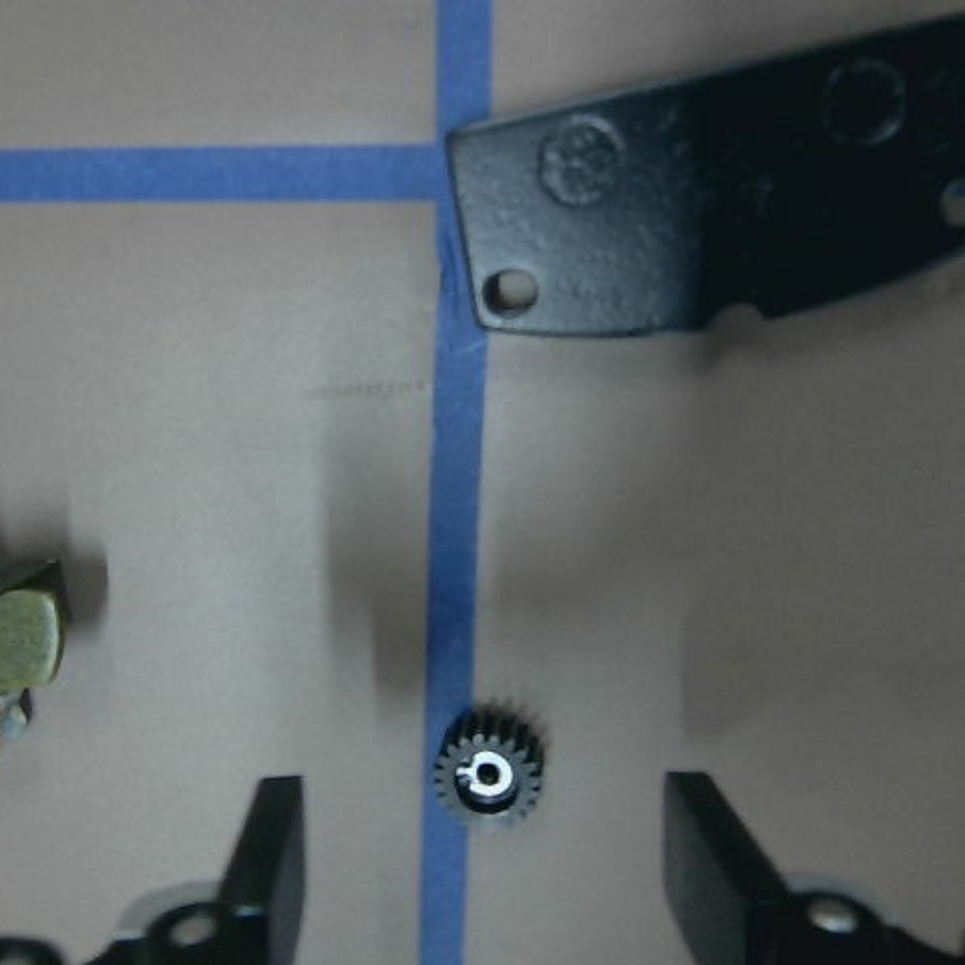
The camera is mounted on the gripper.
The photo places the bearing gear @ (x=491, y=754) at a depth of 19 cm.
